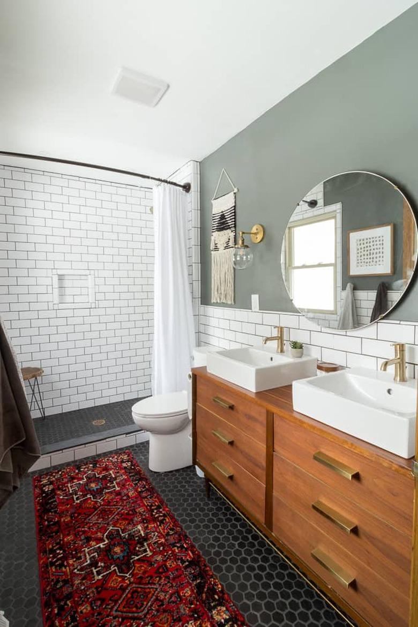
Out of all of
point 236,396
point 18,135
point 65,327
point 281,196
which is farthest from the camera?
point 65,327

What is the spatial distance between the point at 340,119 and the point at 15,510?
297 centimetres

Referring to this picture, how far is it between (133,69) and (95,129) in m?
0.81

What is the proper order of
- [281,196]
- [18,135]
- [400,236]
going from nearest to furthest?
[400,236], [281,196], [18,135]

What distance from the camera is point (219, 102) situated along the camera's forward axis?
219 cm

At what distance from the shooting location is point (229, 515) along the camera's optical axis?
2.02 metres

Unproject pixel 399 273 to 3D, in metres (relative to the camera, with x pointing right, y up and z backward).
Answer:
(0.86, 0.18, -1.51)

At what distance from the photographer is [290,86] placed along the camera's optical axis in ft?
6.62

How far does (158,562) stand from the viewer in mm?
1663

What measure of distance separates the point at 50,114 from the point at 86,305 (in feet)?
5.95

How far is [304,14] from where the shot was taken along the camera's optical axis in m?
1.51

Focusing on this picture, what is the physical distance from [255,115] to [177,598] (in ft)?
9.26

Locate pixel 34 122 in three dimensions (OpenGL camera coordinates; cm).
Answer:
(-128, 140, -245)

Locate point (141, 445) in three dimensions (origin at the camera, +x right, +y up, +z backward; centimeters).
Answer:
(-58, -115, -290)

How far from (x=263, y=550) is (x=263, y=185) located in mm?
2228

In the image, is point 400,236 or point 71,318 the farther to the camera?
point 71,318

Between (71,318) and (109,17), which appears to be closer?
(109,17)

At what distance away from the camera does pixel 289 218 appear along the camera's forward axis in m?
2.14

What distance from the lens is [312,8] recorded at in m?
1.48

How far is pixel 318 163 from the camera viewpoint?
192 centimetres

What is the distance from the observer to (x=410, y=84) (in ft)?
4.77

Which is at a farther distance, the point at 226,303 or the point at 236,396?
the point at 226,303

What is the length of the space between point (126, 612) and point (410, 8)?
286 centimetres
